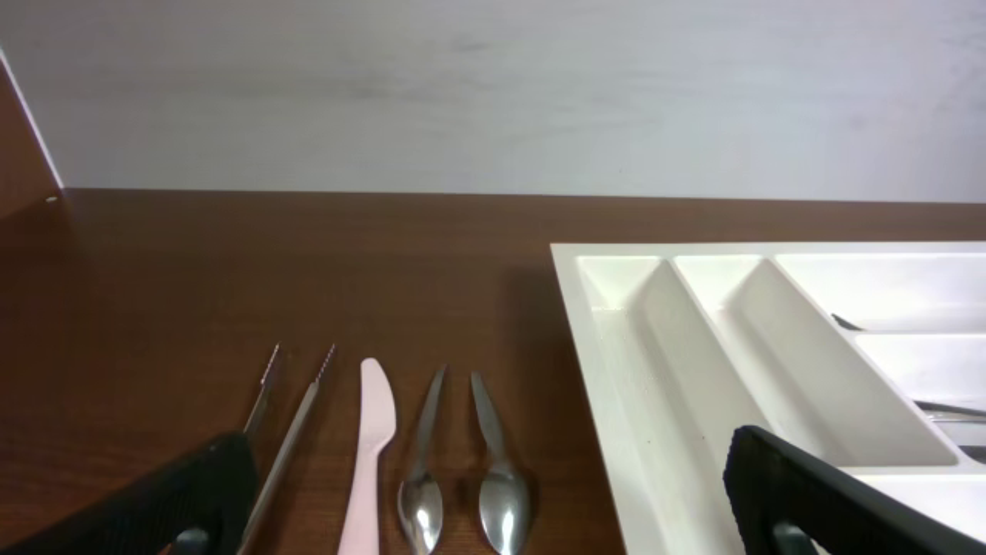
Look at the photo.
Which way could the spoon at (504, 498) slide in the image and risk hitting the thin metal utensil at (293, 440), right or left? left
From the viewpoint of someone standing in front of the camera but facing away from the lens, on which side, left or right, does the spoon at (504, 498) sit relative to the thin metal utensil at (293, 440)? right
